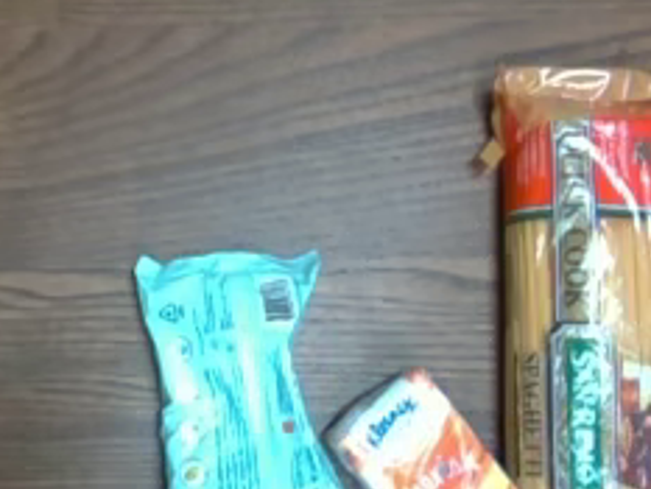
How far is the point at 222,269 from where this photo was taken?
0.417m

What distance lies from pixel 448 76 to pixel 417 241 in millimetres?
85

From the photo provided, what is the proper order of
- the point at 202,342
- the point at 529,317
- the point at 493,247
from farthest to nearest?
1. the point at 493,247
2. the point at 529,317
3. the point at 202,342

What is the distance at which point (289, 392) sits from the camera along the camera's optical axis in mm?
392

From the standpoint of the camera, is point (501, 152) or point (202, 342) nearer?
point (202, 342)

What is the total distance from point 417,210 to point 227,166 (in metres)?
0.093

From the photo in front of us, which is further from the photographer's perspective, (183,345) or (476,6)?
(476,6)

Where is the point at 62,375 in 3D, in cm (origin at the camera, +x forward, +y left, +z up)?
(40.8, 12.2, -6.1)

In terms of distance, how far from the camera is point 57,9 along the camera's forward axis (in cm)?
44.3

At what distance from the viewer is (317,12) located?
0.469 meters

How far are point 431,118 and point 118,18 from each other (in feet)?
0.531

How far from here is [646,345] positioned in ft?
1.404

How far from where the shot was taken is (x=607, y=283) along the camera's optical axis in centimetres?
43.0

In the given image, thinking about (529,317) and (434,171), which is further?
(434,171)

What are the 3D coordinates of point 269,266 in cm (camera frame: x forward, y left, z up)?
(42.0, 2.7, -1.0)

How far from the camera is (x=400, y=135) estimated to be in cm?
46.4

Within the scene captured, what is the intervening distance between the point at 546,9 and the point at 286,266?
7.49 inches

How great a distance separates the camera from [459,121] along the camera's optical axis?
1.545ft

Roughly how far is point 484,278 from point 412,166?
6.3 cm

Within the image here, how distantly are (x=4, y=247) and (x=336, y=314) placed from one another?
16.1cm

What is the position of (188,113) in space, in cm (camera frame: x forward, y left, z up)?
(44.5, 6.8, 6.4)

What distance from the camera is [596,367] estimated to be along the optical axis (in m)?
0.421

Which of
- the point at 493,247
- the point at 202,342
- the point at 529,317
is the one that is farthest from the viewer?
the point at 493,247
